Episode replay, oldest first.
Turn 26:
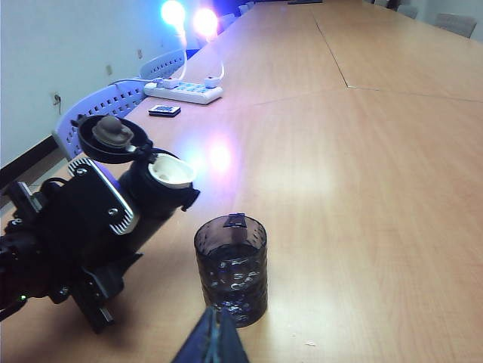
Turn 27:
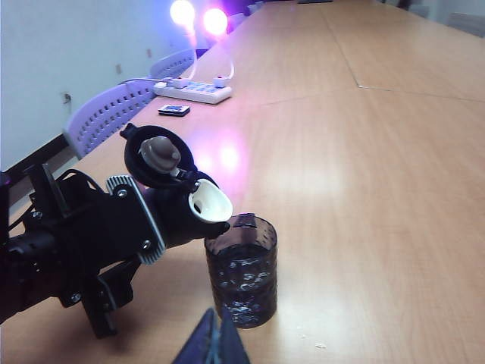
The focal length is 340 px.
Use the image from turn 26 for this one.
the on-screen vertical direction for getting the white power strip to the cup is down
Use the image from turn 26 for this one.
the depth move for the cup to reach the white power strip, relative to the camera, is farther
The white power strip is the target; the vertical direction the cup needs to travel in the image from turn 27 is up.
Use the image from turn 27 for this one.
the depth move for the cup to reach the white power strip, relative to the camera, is farther
